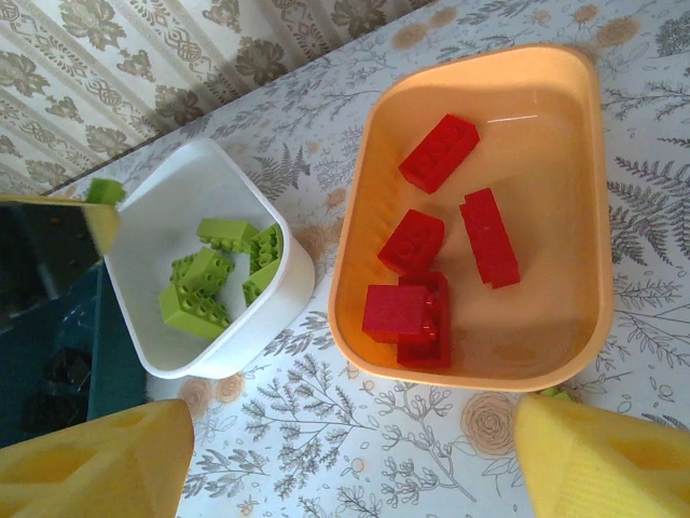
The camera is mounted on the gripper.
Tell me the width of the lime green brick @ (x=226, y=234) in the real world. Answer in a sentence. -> It's about 3.1 centimetres across.
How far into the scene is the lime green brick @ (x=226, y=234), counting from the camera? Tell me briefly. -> Depth: 40.5 centimetres.
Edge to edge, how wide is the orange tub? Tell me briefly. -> Probably around 16.1 centimetres.
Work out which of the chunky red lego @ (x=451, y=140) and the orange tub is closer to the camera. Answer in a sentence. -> It's the orange tub.
